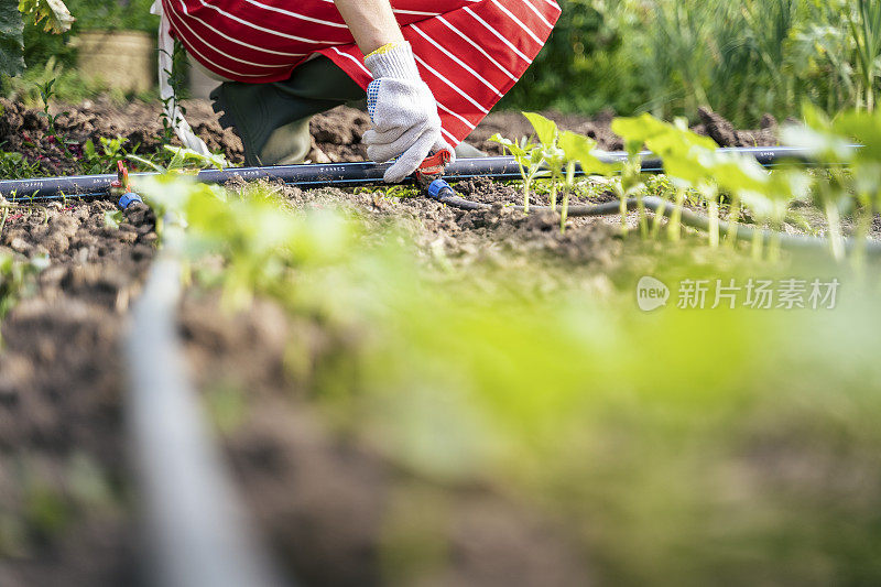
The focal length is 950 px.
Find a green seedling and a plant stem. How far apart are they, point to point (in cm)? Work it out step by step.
Green seedling: pixel (582, 158), depth ≈ 102.0 cm
Plant stem: pixel (862, 230), depth ≈ 82.4 cm
Difference across the image ≈ 23.2 cm
Depth difference = 102.0 - 82.4 = 19.6 cm
Straight-line distance = √(difference across the image² + depth difference²) = √(23.2² + 19.6²) = 30.4 cm
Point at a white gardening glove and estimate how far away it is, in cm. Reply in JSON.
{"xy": [400, 112], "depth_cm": 139.3}
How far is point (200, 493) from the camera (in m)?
0.582
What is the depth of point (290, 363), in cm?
69.7
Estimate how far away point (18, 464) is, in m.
0.653
